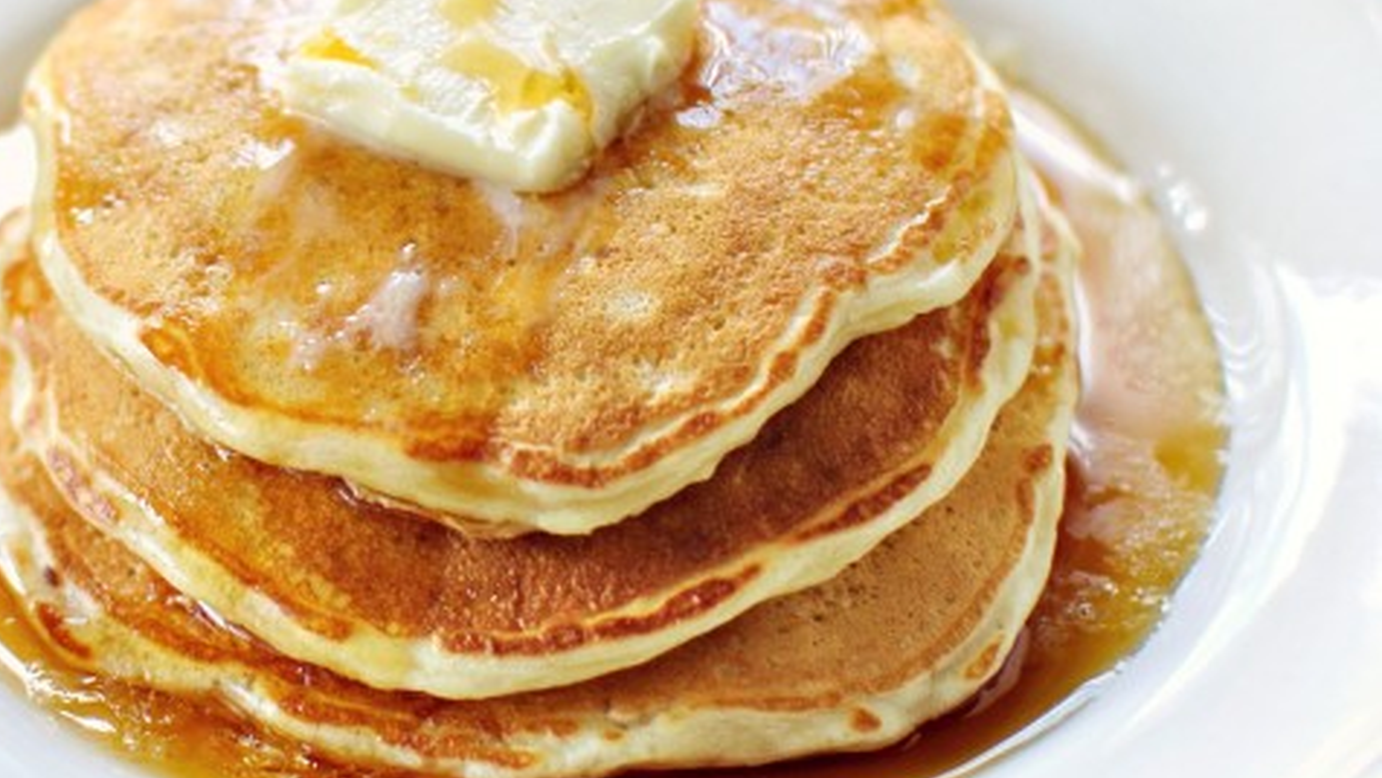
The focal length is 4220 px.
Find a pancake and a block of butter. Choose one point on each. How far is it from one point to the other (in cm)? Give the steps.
Pancake: pixel (628, 715), depth ~ 38.6 cm
Block of butter: pixel (492, 42), depth ~ 40.1 cm
Gap in the image plane ~ 6.3 cm
Depth gap = 40.1 - 38.6 = 1.5 cm
Distance = sqrt(gap in the image plane**2 + depth gap**2) = sqrt(6.3**2 + 1.5**2) = 6.5 cm
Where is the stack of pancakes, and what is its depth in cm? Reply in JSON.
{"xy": [535, 361], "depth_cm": 38.7}
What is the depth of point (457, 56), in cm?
40.1
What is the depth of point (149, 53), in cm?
42.3
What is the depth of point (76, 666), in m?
0.398
